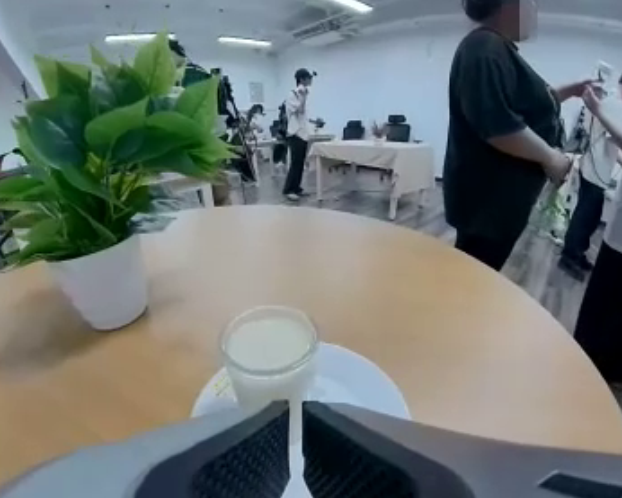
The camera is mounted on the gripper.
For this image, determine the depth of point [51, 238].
The depth of point [51, 238] is 19.8 cm.

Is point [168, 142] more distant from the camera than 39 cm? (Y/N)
N

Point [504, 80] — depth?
From where the picture was taken, point [504, 80] is about 60.1 cm away.

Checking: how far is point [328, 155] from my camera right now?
Point [328, 155] is at a depth of 321.6 cm.

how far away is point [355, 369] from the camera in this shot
The range from the camera to point [355, 369] is 20.9 cm.

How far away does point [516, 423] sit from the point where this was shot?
The range from the camera to point [516, 423] is 15.9 cm.

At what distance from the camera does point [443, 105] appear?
Point [443, 105] has a depth from the camera of 412.2 cm.

